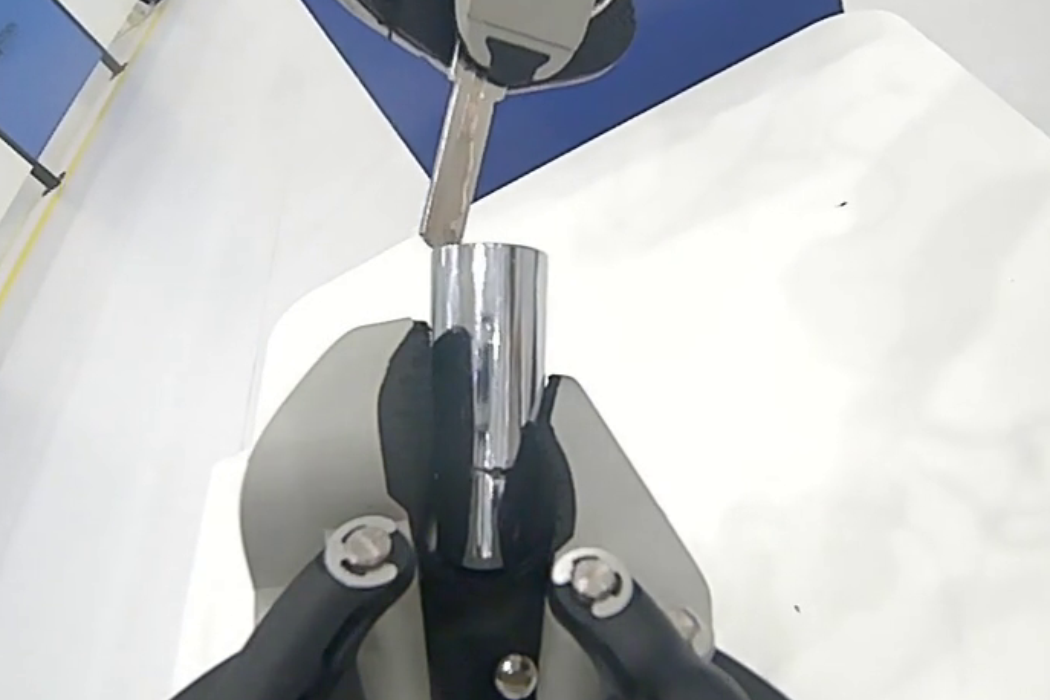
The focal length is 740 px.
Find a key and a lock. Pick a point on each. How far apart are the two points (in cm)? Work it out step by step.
Key: pixel (462, 170), depth ≈ 12.2 cm
Lock: pixel (485, 338), depth ≈ 11.4 cm
Offset across the image ≈ 2.9 cm
Depth offset = 12.2 − 11.4 = 0.8 cm
Distance = √(offset across the image² + depth offset²) = √(2.9² + 0.8²) = 3.0 cm
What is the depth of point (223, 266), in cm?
229.9
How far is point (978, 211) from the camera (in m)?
0.401
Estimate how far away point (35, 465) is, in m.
2.182
